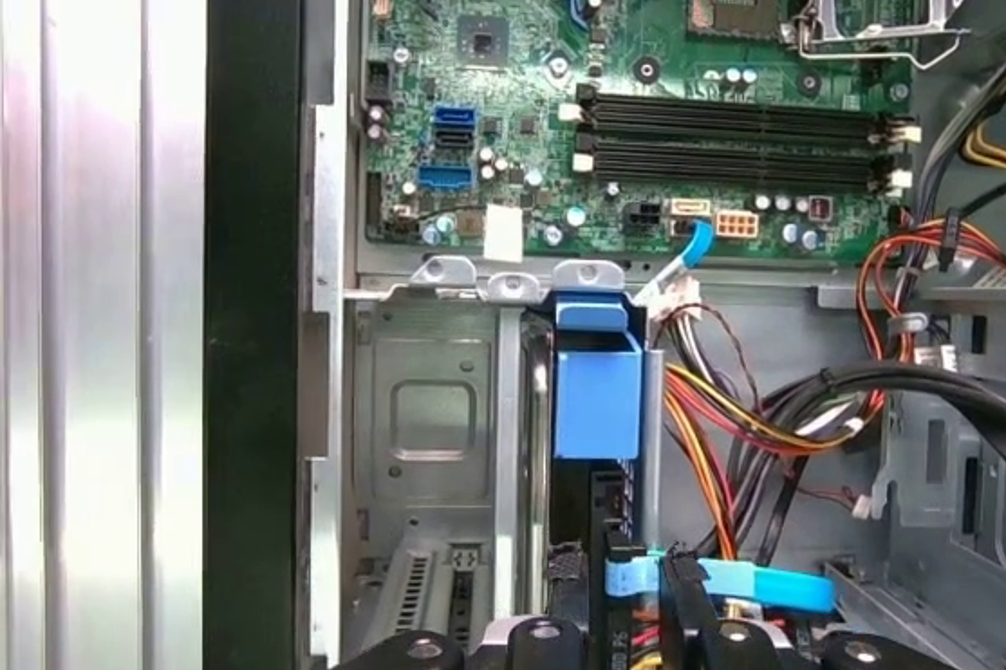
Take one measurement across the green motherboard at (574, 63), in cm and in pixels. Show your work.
True size ≈ 24.4 cm
Endpoints: (368, 59), (909, 70)
Apparent size = √((909 - 368)² + (70 - 59)²) = 541 px
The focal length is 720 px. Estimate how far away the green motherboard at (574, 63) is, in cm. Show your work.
Depth = focal length × true size / apparent size = 720 × 24.4 / 541 = 32.5 cm
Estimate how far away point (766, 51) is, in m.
0.322
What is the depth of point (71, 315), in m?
0.307
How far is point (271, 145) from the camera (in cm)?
14.8
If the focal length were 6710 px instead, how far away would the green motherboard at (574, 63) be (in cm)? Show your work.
Depth = focal length × true size / apparent size = 6710 × 24.4 / 541 = 302.6 cm
